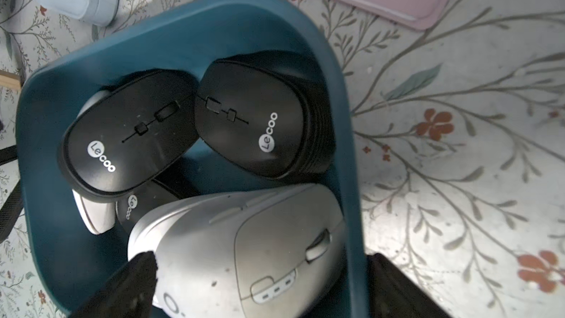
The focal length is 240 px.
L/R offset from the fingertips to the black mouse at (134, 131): 0.08 meters to the left
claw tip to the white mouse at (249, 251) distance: 0.01 meters
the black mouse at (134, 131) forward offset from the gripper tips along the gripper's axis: 0.07 meters
